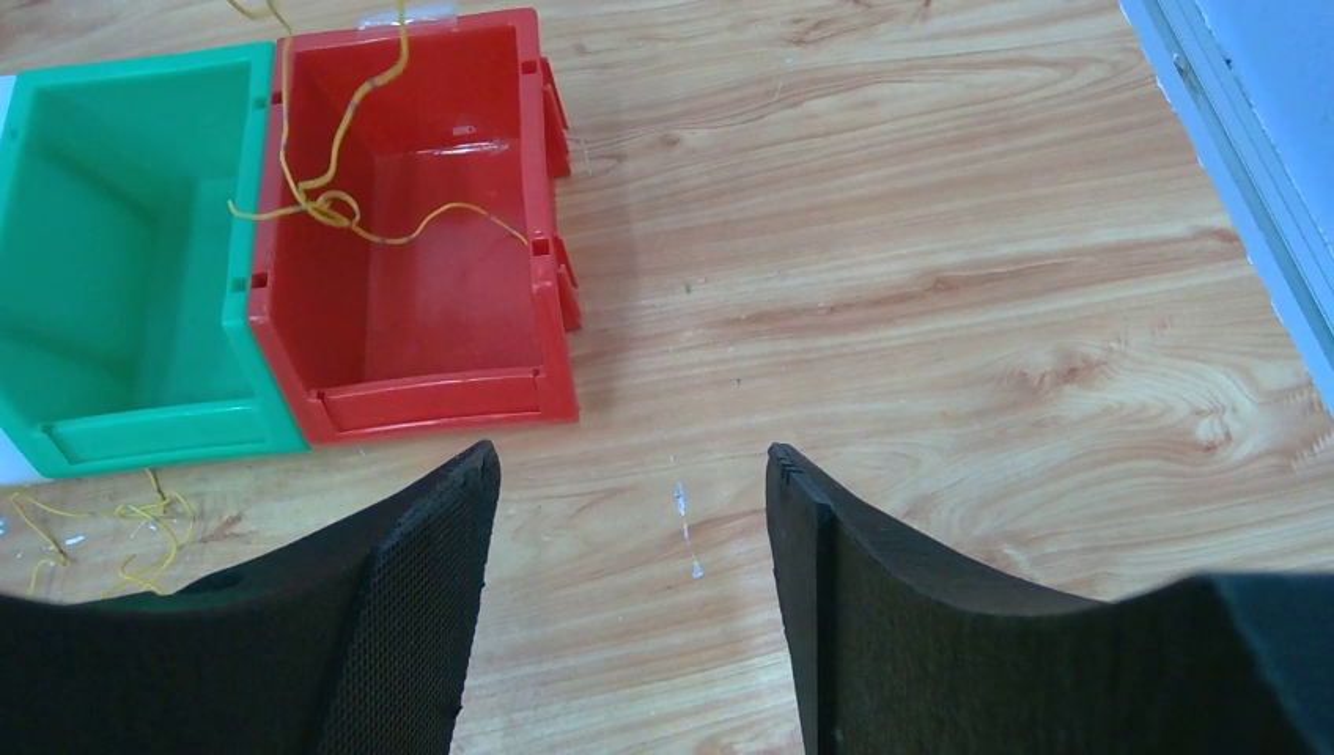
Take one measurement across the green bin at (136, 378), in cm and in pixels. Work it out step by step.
Physical span ≈ 18.3 cm
Edge pixels: (123, 62), (155, 465)
Apparent span = √((155 - 123)² + (465 - 62)²) = 404 px
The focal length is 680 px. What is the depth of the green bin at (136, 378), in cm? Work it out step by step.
Distance = focal length · physical span / apparent span = 680 · 18.3 / 404 = 30.8 cm
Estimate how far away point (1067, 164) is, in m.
0.34
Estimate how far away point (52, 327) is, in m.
0.30
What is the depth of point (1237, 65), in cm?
38.2
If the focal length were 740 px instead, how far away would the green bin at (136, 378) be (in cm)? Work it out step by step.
Distance = focal length · physical span / apparent span = 740 · 18.3 / 404 = 33.5 cm
